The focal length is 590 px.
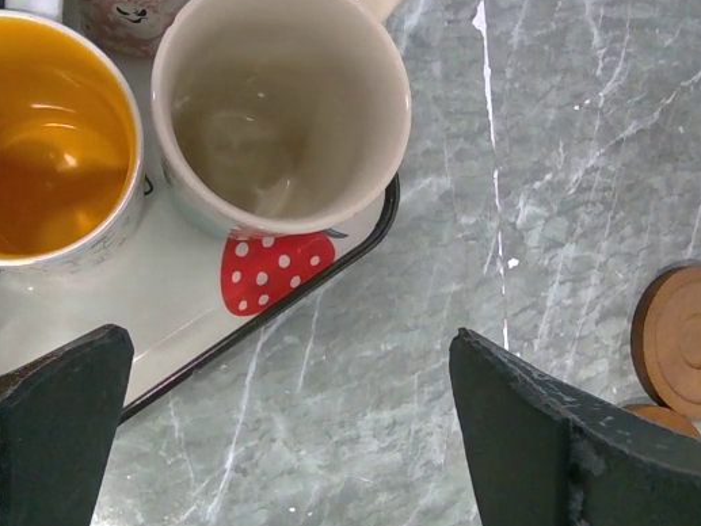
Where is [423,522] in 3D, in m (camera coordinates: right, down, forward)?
(0.045, 0.161, 0.364)

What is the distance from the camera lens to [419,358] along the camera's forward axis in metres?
0.369

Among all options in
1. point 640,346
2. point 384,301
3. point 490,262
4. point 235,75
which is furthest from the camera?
point 640,346

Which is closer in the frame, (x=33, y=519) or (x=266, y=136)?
(x=33, y=519)

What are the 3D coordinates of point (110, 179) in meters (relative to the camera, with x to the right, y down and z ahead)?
(-0.126, -0.044, 0.300)

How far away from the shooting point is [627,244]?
42.8 centimetres

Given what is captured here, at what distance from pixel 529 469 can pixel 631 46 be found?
42.7 cm

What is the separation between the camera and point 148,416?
313 mm

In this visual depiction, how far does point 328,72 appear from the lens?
0.819 ft

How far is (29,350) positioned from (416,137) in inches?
10.12

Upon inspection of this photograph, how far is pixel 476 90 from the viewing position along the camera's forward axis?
393mm

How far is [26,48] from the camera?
0.691 feet

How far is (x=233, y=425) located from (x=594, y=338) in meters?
0.252

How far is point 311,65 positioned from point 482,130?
17.2 centimetres

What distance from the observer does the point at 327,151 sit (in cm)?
28.1

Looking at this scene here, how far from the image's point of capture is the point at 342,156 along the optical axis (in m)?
0.262

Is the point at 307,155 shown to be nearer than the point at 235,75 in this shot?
No

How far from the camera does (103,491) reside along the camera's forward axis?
11.93 inches

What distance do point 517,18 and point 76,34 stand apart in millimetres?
308

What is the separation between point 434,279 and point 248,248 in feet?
0.395

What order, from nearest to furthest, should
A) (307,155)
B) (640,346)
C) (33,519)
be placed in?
(33,519) < (307,155) < (640,346)

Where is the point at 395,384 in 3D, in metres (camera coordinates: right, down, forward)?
(0.027, 0.075, 0.362)

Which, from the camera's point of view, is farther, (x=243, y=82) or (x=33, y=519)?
(x=243, y=82)
